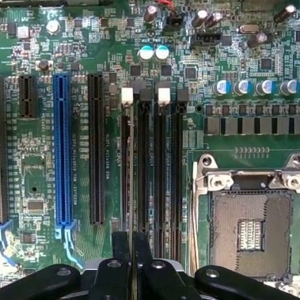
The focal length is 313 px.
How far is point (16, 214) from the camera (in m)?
0.197
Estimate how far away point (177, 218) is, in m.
0.192
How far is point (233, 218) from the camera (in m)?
0.193
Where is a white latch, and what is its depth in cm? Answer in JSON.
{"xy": [127, 95], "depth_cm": 17.3}
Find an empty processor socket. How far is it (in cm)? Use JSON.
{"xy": [250, 231], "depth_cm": 19.3}
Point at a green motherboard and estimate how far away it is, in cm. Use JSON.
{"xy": [35, 48], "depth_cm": 19.0}
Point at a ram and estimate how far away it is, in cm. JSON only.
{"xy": [127, 168], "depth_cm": 19.2}
